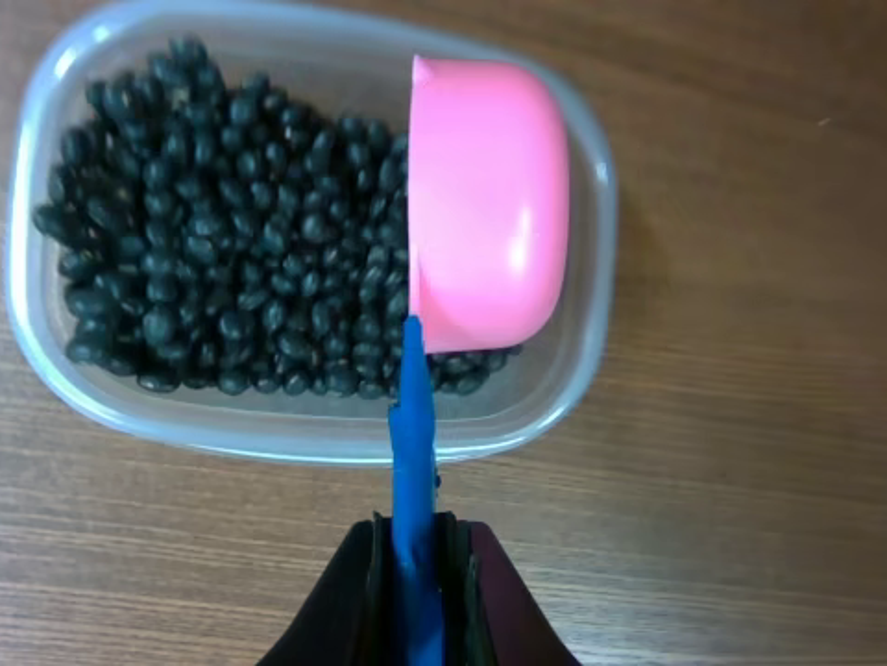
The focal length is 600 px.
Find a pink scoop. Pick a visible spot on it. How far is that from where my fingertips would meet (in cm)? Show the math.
Where the fingertips would meet: pixel (422, 552), depth ≈ 9.5 cm
Pink scoop: pixel (490, 169), depth ≈ 12.7 cm
Forward = object depth − fingertip depth = 12.7 − 9.5 = 3.2 cm
Right of the fingertips ≈ 1.4 cm
Down from the fingertips ≈ -6.9 cm
Total distance = √(forward² + right² + down²) = √(3.2² + 1.4² + (-6.9)²) = 7.7 cm
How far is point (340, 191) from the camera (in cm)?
18.2
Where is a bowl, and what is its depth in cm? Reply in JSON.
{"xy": [339, 54], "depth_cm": 16.4}
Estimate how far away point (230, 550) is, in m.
0.227
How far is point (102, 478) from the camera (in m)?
0.217
